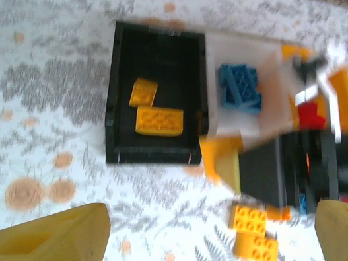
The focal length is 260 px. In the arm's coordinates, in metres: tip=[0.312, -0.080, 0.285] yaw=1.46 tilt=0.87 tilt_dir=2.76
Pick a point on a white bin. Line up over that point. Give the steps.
White bin: at (225, 49)
Going straight down, the gripper lands at: (149, 218)
Offset right in the image ≈ 0.089 m
Offset up in the image ≈ 0.234 m
Image right, in the arm's axes = (cos(yaw), sin(yaw)) = (cos(1.46), sin(1.46)) = (0.111, 0.994)
Image up, in the arm's axes = (-sin(yaw), cos(yaw)) = (-0.994, 0.111)
Move = offset right × image right + offset up × image up = 0.089 × (0.111, 0.994) + 0.234 × (-0.994, 0.111) = (-0.223, 0.114) m
New position = tip + move = (0.312, -0.080) + (-0.223, 0.114) = (0.089, 0.034) m
Length of the move = √((-0.223)² + 0.114²) = 0.250 m
Already lined up (within 0.02 m)? 0.250 ≥ 0.02, so no
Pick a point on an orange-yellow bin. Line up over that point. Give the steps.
Orange-yellow bin: at (347, 99)
Going straight down, the gripper lands at: (149, 218)
Offset right in the image ≈ 0.287 m
Offset up in the image ≈ 0.171 m
Image right, in the arm's axes = (cos(yaw), sin(yaw)) = (cos(1.46), sin(1.46)) = (0.111, 0.994)
Image up, in the arm's axes = (-sin(yaw), cos(yaw)) = (-0.994, 0.111)
Move = offset right × image right + offset up × image up = 0.287 × (0.111, 0.994) + 0.171 × (-0.994, 0.111) = (-0.138, 0.304) m
New position = tip + move = (0.312, -0.080) + (-0.138, 0.304) = (0.174, 0.224) m
Length of the move = √((-0.138)² + 0.304²) = 0.334 m
Already lined up (within 0.02 m)? 0.334 ≥ 0.02, so no
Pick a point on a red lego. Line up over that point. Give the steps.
Red lego: at (311, 115)
Going straight down, the gripper lands at: (149, 218)
Offset right in the image ≈ 0.224 m
Offset up in the image ≈ 0.143 m
Image right, in the arm's axes = (cos(yaw), sin(yaw)) = (cos(1.46), sin(1.46)) = (0.111, 0.994)
Image up, in the arm's axes = (-sin(yaw), cos(yaw)) = (-0.994, 0.111)
Move = offset right × image right + offset up × image up = 0.224 × (0.111, 0.994) + 0.143 × (-0.994, 0.111) = (-0.117, 0.239) m
New position = tip + move = (0.312, -0.080) + (-0.117, 0.239) = (0.195, 0.159) m
Length of the move = √((-0.117)² + 0.239²) = 0.266 m
Already lined up (within 0.02 m)? 0.266 ≥ 0.02, so no
